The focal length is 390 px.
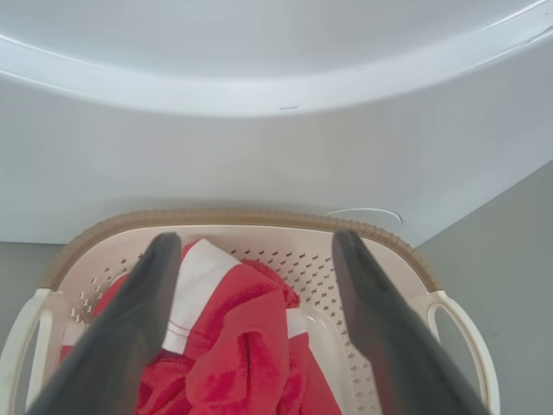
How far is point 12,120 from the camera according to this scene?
0.668 feet

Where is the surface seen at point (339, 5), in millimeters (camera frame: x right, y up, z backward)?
(30, 97, -179)

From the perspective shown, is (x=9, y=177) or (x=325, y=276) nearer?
(x=9, y=177)

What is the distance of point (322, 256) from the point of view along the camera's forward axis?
34.2 centimetres

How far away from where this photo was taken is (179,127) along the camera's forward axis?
0.222 meters

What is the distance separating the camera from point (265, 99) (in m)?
0.220

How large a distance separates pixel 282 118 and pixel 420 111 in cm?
8.1

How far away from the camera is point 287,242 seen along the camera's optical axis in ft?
1.079

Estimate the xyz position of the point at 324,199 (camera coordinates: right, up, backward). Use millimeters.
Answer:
(38, 7, -316)

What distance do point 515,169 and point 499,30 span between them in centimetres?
14.7

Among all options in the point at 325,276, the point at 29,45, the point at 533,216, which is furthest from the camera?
the point at 533,216

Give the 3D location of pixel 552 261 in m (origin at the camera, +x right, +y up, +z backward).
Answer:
(0.402, -0.078, -0.585)

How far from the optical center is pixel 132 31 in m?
0.180

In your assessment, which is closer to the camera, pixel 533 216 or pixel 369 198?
pixel 369 198

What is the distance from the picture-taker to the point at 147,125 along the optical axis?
21.8 cm

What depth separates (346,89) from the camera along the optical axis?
218 mm

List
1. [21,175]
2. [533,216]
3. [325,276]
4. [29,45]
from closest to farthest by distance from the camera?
[29,45]
[21,175]
[325,276]
[533,216]

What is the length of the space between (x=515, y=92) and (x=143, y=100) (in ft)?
0.691

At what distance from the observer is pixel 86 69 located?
0.193m

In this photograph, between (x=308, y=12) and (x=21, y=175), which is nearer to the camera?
(x=308, y=12)

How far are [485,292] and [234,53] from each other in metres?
0.473

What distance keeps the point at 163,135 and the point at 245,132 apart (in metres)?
0.050

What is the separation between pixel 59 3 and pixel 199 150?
0.360 feet
